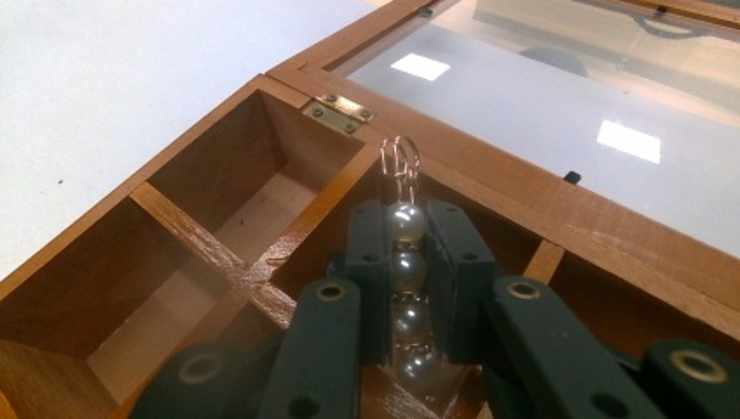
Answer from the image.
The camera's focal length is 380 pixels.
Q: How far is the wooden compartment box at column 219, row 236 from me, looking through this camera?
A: Around 17.4 cm.
